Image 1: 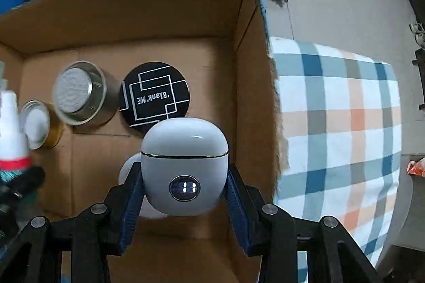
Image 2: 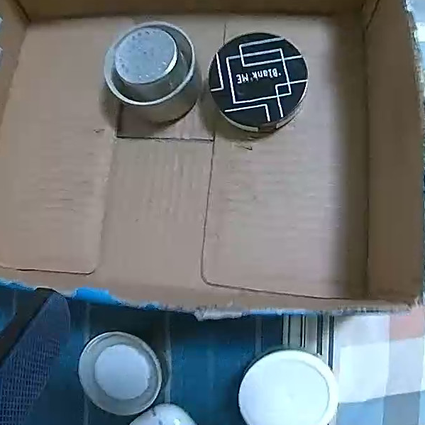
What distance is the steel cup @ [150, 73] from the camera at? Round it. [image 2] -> Looks like 12 inches.
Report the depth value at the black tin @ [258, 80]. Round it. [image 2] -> Approximately 12 inches.
